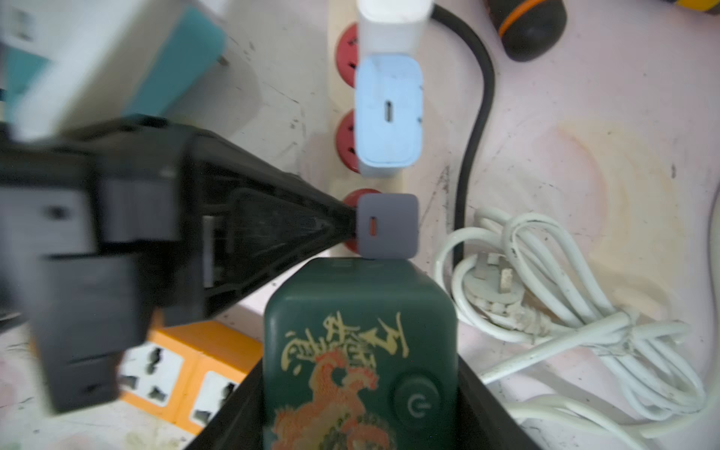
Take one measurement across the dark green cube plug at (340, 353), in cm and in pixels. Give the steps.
Real size ≈ 5.4 cm
Endpoints: (264, 353), (456, 353)
Size in the image = 456 − 264 = 192 px
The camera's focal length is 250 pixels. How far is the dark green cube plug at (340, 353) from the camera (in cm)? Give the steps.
Depth = focal length × real size / size in the image = 250 × 5.4 / 192 = 7.0 cm
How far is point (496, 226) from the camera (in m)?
0.173
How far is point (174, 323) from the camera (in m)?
0.095
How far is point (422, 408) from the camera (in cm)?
6.8
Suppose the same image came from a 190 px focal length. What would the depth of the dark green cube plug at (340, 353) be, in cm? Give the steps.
Depth = focal length × real size / size in the image = 190 × 5.4 / 192 = 5.3 cm
